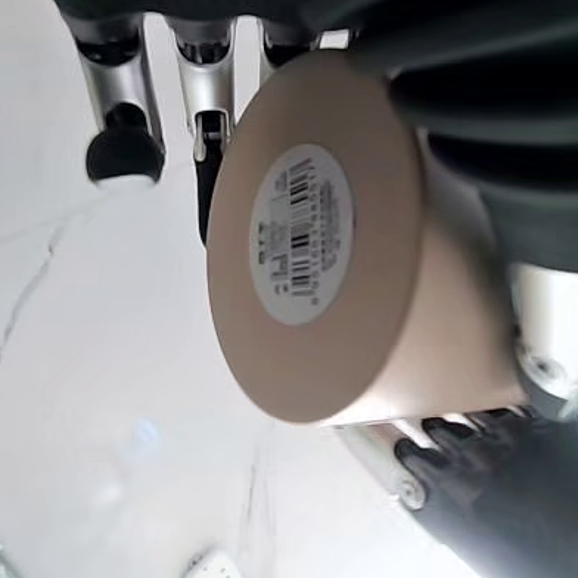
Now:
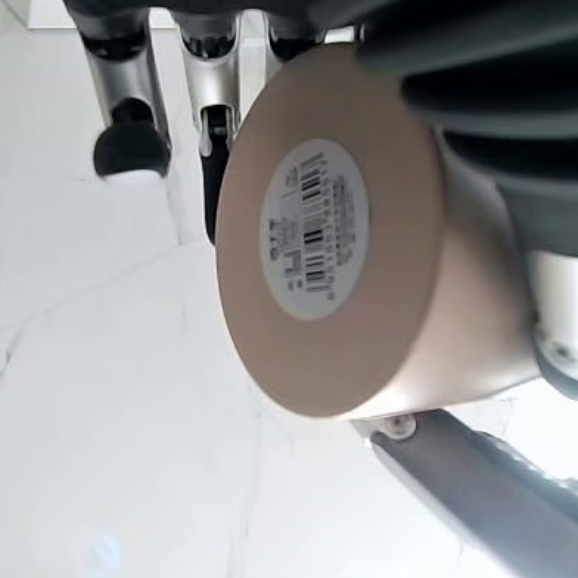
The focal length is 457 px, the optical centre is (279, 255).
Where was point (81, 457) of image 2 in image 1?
[122, 347]
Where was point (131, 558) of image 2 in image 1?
[167, 438]
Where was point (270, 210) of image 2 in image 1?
moved
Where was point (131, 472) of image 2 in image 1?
[168, 364]
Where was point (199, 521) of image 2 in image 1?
[230, 412]
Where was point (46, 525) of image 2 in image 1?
[90, 403]
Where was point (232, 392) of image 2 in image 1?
hidden
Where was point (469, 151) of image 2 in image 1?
on the gripper
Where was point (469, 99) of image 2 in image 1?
on the gripper
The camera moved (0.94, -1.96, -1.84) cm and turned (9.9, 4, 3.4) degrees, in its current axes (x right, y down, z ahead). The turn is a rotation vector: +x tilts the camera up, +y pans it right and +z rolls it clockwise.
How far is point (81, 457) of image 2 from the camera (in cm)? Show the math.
In image 1: (122, 347)
Lens distortion: small
Corrected for the turn = (122, 347) rotated by (-9.9, -4, -3.4) degrees = (84, 448)
Shift in y = 448 - 457 = -9 px, too small to triangulate
Estimated depth ≈ 67.8 cm
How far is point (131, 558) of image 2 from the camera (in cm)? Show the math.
In image 1: (167, 438)
Lens distortion: small
Corrected for the turn = (167, 438) rotated by (-9.9, -4, -3.4) degrees = (135, 551)
Shift in y = 551 - 558 = -7 px, too small to triangulate
Estimated depth ≈ 64.0 cm
